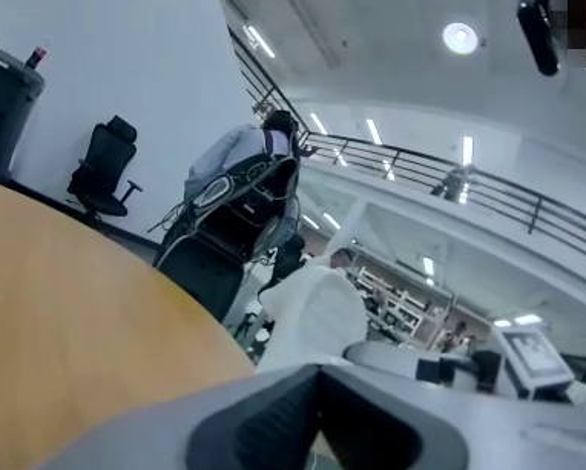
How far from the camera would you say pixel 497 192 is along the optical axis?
2615 mm

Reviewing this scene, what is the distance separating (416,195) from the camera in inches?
114.69

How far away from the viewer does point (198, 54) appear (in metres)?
1.942

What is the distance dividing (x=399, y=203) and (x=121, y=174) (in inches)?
131.17

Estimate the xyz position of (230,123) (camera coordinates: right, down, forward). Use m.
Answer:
(-0.733, -1.311, 2.569)

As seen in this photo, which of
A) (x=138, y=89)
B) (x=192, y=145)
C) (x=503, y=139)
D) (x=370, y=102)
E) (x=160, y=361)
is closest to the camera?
(x=160, y=361)

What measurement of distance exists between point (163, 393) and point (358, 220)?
11.421 feet

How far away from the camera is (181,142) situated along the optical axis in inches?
88.21

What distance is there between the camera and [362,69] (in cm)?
396.4

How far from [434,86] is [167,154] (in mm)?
4225

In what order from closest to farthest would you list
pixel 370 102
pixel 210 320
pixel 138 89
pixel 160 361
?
1. pixel 160 361
2. pixel 210 320
3. pixel 138 89
4. pixel 370 102

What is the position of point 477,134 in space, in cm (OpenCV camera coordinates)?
(318.8, -182.2, 321.5)

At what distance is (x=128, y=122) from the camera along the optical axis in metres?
1.792

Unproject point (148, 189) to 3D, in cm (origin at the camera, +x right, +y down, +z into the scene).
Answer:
(-147.0, -47.4, 214.7)

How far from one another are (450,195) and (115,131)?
420.4 centimetres

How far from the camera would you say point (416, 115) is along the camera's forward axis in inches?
149.90

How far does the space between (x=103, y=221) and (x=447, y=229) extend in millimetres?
3829

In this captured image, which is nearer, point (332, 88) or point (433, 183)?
point (433, 183)

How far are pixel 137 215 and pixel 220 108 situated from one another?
57.18 inches

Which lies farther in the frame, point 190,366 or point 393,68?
point 393,68

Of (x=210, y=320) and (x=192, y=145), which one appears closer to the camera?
(x=210, y=320)

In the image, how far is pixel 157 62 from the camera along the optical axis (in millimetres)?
1728

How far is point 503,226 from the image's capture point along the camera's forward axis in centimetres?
220.8
